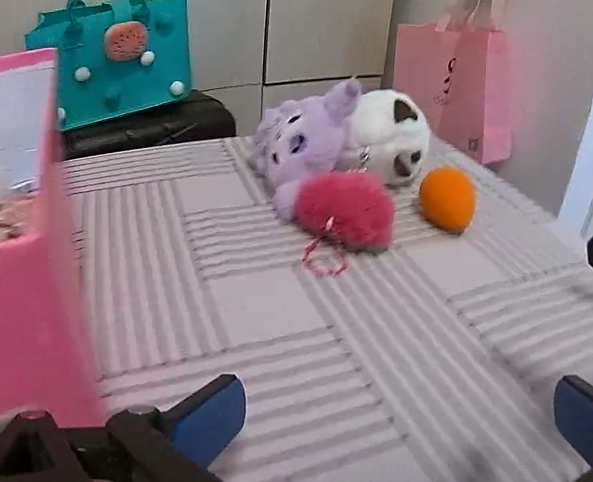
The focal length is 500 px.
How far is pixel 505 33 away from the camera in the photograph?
815 mm

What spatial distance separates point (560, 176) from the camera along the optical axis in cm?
81.2

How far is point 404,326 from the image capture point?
256mm

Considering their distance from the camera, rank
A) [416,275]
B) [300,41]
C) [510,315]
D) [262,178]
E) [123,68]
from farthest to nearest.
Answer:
1. [300,41]
2. [123,68]
3. [262,178]
4. [416,275]
5. [510,315]

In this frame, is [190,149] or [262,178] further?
[190,149]

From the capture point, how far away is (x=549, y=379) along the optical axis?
22.1 centimetres

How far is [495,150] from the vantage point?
897 mm

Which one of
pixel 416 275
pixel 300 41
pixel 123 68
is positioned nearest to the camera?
pixel 416 275

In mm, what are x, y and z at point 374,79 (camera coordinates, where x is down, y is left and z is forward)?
(-437, -196, 1283)

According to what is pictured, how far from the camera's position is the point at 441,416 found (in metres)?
0.20

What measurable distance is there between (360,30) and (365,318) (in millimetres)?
1098

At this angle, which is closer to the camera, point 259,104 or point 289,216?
point 289,216

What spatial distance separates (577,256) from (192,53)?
3.096 ft

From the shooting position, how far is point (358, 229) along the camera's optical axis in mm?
301

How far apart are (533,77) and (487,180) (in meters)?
0.54

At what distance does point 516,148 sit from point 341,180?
2.365 ft

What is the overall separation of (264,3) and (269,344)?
100.2cm

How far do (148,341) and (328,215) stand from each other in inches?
5.29

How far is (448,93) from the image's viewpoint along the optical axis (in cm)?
96.0

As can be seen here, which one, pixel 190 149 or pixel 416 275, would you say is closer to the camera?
pixel 416 275

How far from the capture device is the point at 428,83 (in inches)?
39.63

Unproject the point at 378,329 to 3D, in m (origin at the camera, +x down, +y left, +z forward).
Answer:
(0.046, -0.042, 0.253)

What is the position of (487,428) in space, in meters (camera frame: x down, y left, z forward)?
(0.083, -0.082, 0.197)
